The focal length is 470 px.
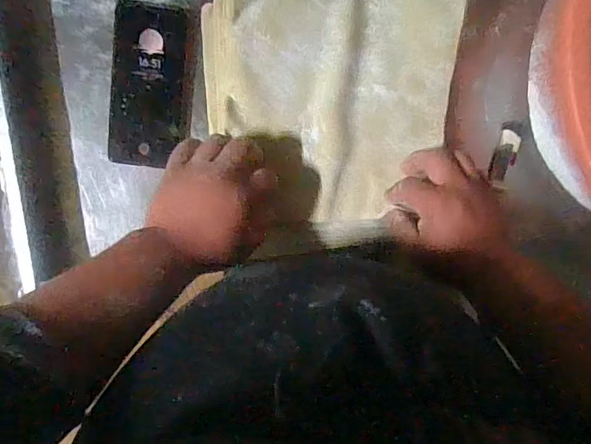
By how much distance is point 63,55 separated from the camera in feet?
1.657

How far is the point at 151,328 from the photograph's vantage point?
373 mm

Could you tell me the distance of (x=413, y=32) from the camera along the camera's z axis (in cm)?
48.7

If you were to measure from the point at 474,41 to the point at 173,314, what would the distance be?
1.435ft

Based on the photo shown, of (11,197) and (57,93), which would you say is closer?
(11,197)

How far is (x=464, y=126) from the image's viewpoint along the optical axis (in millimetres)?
559

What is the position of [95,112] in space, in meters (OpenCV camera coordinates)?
(-0.208, -0.113, 0.511)

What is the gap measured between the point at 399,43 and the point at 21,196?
0.404m

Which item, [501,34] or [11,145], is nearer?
[11,145]

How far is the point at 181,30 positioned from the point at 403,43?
0.227 metres

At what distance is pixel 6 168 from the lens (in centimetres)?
46.8

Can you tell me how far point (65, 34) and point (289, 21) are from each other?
0.748 feet

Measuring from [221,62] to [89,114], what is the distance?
149mm

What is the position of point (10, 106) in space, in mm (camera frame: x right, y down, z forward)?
(-274, -109, 473)

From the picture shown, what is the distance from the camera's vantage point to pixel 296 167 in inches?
18.76

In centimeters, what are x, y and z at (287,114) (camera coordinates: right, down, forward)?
(-0.8, -10.7, 49.1)

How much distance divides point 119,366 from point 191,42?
33.4 centimetres

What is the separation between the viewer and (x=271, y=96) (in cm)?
49.0

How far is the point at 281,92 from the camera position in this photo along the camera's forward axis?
0.491 meters

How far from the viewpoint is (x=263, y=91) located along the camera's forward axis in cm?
48.9
